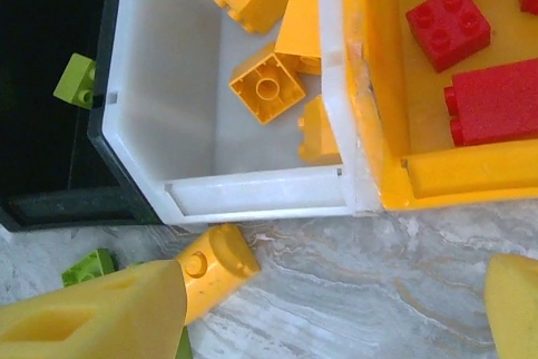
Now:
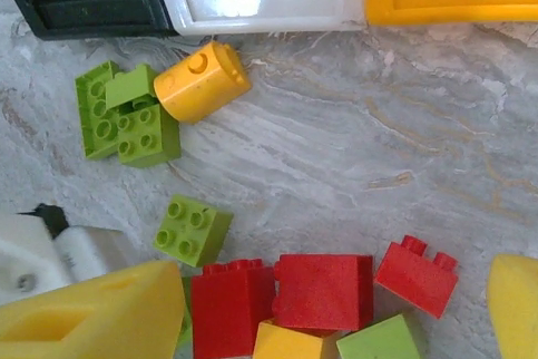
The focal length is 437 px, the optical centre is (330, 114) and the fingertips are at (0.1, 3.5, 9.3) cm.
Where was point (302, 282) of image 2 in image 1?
out of view
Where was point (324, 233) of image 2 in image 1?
out of view
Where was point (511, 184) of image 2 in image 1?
out of view
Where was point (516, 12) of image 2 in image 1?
out of view
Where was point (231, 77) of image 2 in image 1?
[236, 273]
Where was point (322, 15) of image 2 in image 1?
[331, 205]
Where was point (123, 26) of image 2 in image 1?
[105, 220]
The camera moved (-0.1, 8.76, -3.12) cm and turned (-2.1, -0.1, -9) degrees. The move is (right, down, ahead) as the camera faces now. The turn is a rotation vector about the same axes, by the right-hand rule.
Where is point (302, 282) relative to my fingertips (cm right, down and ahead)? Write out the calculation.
Same point in image 1: out of view, so can't triangulate
Estimated depth ≈ 20.0 cm
Right of the camera = (x - centre x) * depth / focal length = (302 - 330) * 20.0 / 437 = -1.3 cm
Down from the camera = (y - centre y) * depth / focal length = (282 - 114) * 20.0 / 437 = 7.7 cm
From the fingertips = (right, down, depth) - fingertips = (-1.3, 7.7, 20.0) - (0.1, 3.5, 9.3) = (-1.4, 4.2, 10.7) cm
If I closed now, would that point be between the fingertips? no
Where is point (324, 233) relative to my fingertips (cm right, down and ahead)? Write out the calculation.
Same point in image 1: out of view, so can't triangulate
Estimated depth ≈ 23.5 cm
Right of the camera = (x - centre x) * depth / focal length = (324 - 330) * 23.5 / 437 = -0.3 cm
Down from the camera = (y - centre y) * depth / focal length = (233 - 114) * 23.5 / 437 = 6.4 cm
From the fingertips = (right, down, depth) - fingertips = (-0.3, 6.4, 23.5) - (0.1, 3.5, 9.3) = (-0.4, 2.9, 14.2) cm
If I closed now, would that point be between the fingertips? no
